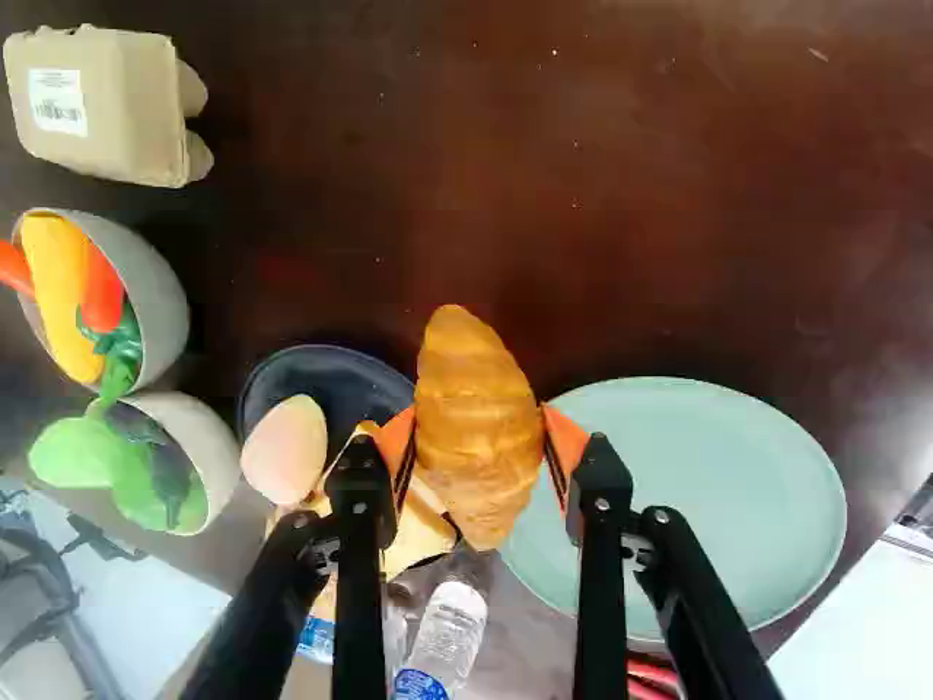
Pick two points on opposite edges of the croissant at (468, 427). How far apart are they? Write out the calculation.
Physical span: about 6.0 cm
Endpoints: (416, 427), (541, 427)
Apparent span = 541 - 416 = 125 px
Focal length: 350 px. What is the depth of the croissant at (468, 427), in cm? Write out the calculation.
Distance = focal length * physical span / apparent span = 350 * 6.0 / 125 = 16.8 cm
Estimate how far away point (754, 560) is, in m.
0.26
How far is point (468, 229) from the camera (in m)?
0.24
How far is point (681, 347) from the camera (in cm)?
23.2
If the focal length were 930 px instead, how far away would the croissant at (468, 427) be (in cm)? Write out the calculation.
Distance = focal length * physical span / apparent span = 930 * 6.0 / 125 = 44.6 cm
